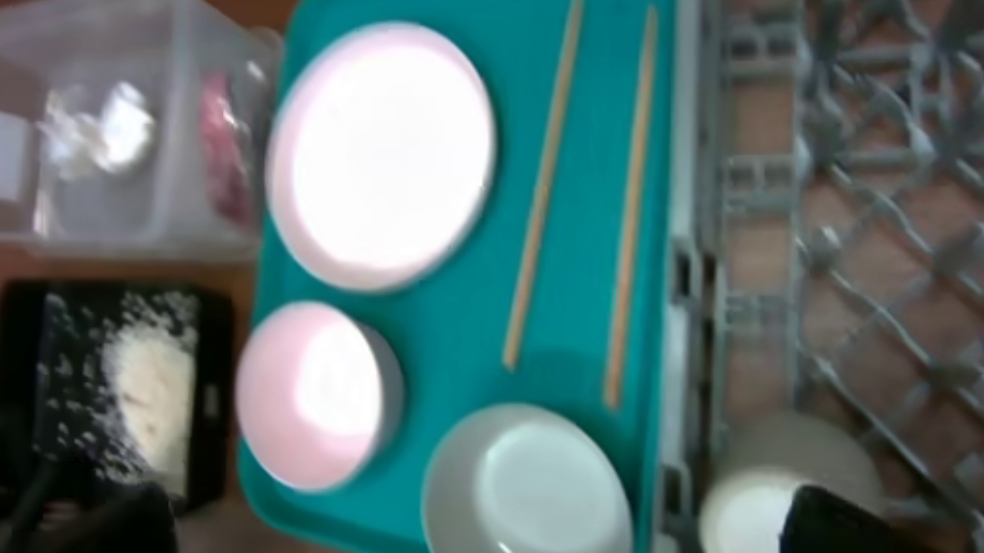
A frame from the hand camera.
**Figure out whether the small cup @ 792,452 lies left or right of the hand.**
Right

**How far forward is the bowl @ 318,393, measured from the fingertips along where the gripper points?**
31.3 centimetres

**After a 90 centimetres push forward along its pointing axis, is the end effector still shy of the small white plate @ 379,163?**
No

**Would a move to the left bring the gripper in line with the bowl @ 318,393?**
Yes

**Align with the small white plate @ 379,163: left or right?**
Left

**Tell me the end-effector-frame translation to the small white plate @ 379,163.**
Left: 7.2 centimetres, down: 3.9 centimetres and forward: 37.7 centimetres

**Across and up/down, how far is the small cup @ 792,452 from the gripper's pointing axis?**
Right: 12.6 centimetres and down: 9.5 centimetres

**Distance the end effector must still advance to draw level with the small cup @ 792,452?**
13.2 centimetres

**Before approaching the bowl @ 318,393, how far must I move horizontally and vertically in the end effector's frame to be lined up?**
Left: 11.6 centimetres and down: 19.0 centimetres

